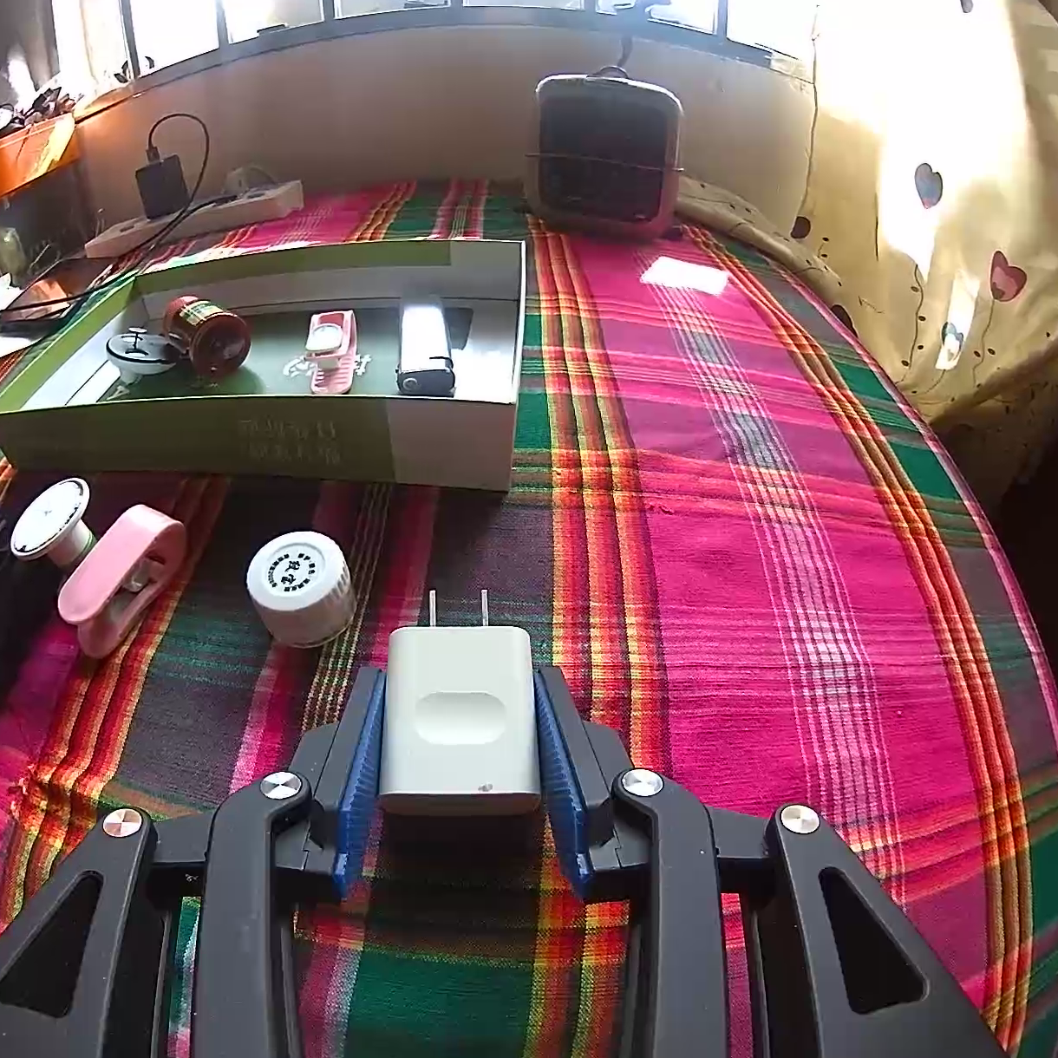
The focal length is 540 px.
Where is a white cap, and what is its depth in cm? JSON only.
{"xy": [295, 579], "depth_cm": 13.3}
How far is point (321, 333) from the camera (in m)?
0.204
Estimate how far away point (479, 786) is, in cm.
9.8
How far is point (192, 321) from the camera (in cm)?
20.9
